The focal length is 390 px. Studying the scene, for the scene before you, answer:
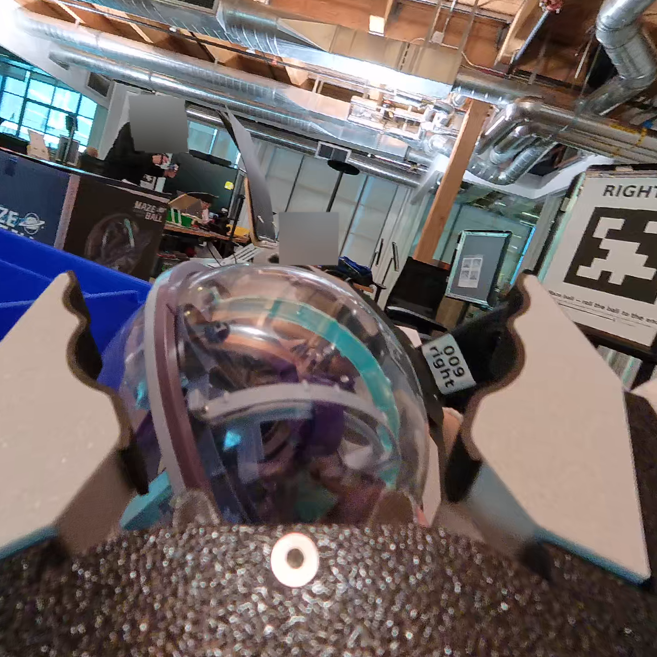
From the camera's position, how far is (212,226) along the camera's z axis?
464.0 centimetres

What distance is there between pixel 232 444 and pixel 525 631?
8.5cm

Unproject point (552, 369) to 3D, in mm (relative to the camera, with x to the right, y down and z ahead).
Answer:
(49, 8, 90)

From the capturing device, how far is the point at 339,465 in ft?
0.435

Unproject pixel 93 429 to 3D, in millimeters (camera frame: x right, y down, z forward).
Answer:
(-44, 18, 70)

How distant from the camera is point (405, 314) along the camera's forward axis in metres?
1.542

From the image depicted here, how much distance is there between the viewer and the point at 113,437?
0.225 ft

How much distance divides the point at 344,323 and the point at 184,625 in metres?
0.119

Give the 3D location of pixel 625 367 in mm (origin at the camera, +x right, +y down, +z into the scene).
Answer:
(845, 99, 1197)

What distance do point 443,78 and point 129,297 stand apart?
3.919 metres

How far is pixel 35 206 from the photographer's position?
401 millimetres

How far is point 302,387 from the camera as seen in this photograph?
0.421ft

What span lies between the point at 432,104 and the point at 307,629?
4.447 meters

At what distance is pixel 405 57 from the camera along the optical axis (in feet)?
10.751

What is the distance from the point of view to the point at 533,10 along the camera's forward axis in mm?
2882

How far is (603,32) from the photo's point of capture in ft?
7.614

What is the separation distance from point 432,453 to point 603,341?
0.633 meters

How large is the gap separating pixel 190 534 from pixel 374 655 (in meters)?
0.026
